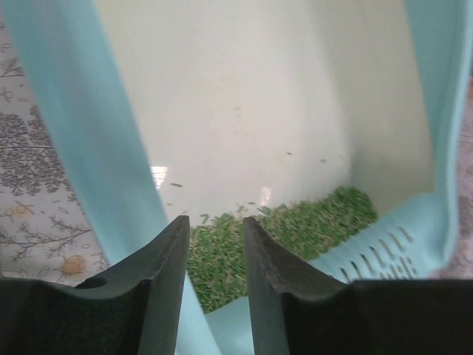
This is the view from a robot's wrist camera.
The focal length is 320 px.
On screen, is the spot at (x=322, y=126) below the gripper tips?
No.
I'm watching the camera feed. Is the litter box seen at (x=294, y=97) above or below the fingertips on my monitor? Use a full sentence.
The litter box seen at (x=294, y=97) appears above the fingertips in the camera image.
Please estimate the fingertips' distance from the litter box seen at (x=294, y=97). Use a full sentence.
The distance from the fingertips to the litter box is 258 mm.
